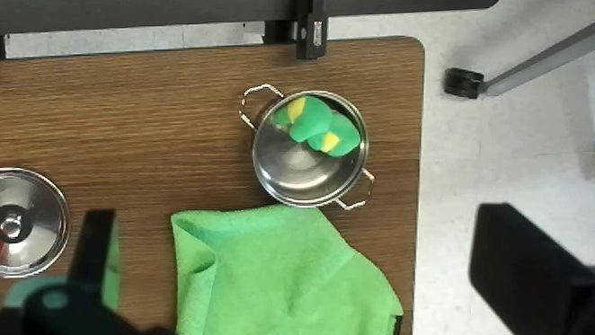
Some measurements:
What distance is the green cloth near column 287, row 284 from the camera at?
Approx. 0.579 m
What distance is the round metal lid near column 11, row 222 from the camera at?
Approx. 0.501 m
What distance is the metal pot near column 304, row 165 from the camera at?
Approx. 0.548 m
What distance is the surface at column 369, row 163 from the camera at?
Approx. 0.580 m
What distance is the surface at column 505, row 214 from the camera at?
Approx. 0.158 m
